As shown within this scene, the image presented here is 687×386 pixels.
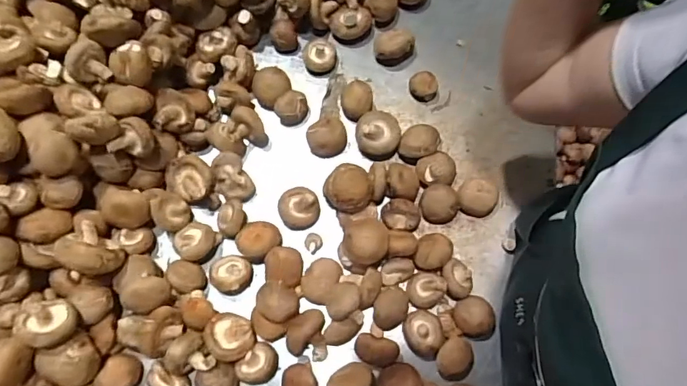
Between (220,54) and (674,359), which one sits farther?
(220,54)

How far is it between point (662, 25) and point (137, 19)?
52.0 centimetres

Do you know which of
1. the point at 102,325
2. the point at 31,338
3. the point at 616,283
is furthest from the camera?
the point at 102,325

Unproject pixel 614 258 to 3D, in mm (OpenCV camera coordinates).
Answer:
(168, 41, 288)

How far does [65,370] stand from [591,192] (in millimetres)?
507

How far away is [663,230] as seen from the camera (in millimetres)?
266

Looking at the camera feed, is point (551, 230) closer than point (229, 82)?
Yes

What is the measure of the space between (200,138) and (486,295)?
1.294 ft

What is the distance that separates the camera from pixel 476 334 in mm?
520

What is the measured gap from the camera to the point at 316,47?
61.7 centimetres

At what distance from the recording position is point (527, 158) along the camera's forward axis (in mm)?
591

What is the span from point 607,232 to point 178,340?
41.4 cm

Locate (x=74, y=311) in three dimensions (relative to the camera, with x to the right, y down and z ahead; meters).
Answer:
(-0.278, 0.123, 0.487)

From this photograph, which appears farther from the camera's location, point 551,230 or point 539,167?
point 539,167

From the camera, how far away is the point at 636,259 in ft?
0.907

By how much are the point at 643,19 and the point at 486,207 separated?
284mm

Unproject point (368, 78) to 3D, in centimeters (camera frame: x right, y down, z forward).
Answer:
(3.4, -15.5, 63.0)

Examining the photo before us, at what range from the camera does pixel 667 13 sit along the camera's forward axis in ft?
0.990

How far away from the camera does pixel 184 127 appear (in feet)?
1.857

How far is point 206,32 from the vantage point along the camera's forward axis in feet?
1.943

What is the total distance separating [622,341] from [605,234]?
6.6 cm

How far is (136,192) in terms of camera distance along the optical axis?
0.542 m

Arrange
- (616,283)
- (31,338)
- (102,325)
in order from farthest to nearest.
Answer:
(102,325), (31,338), (616,283)
